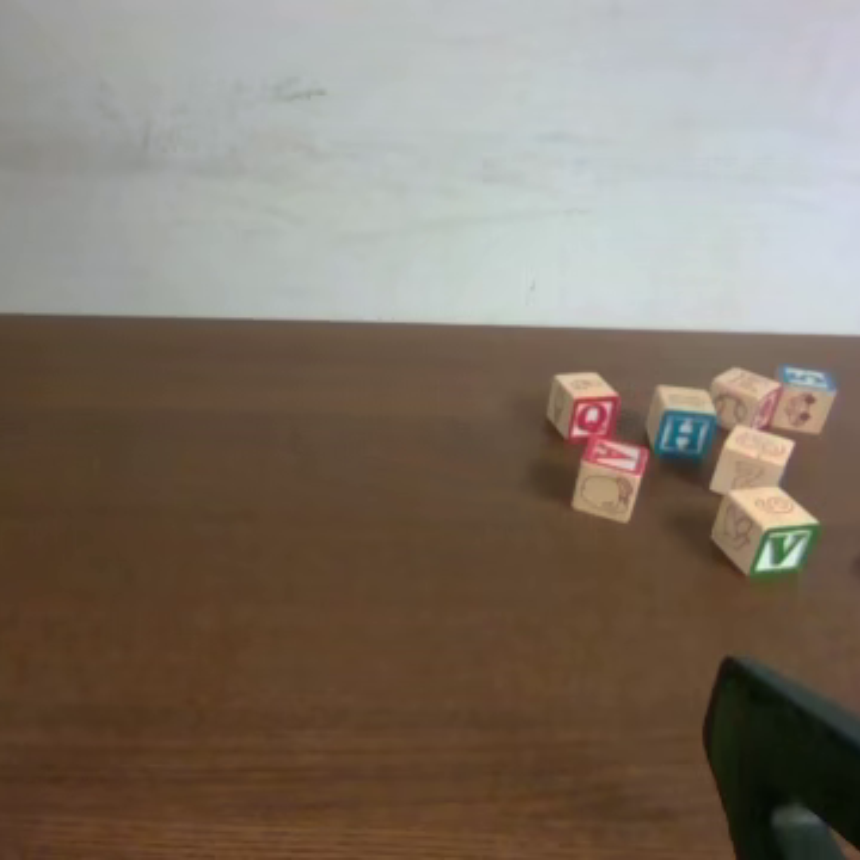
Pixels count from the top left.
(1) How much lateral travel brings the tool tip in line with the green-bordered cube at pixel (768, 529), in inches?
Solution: 7.9 right
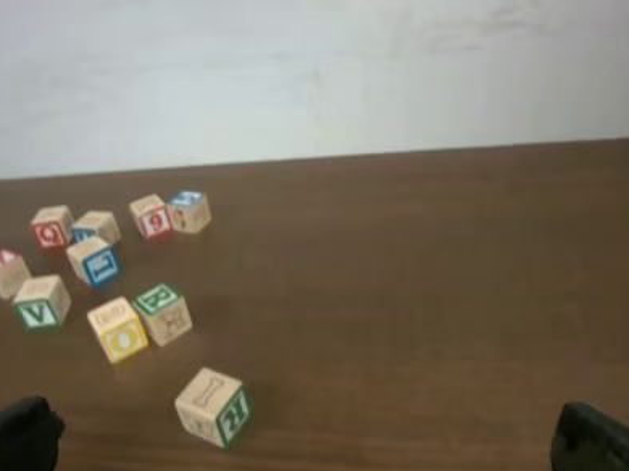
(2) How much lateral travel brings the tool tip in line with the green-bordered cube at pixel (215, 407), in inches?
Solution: 2.0 left
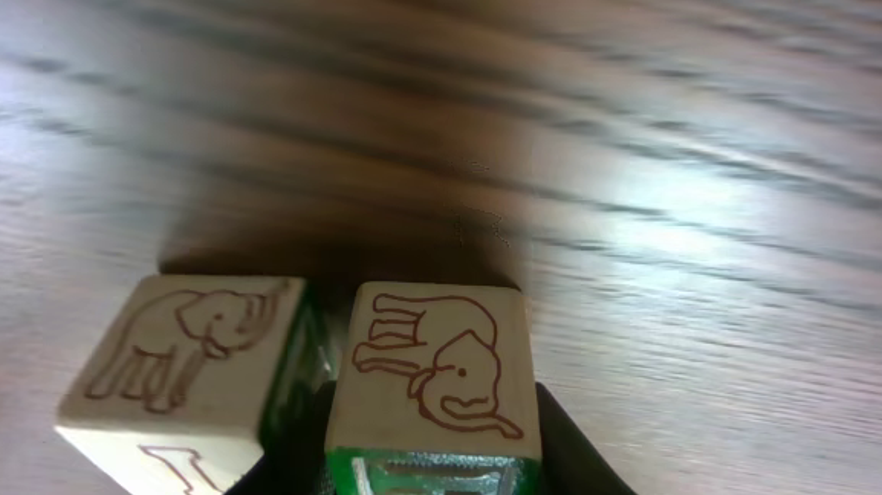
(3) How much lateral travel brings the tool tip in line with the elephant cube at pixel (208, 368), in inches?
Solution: 1.3 left
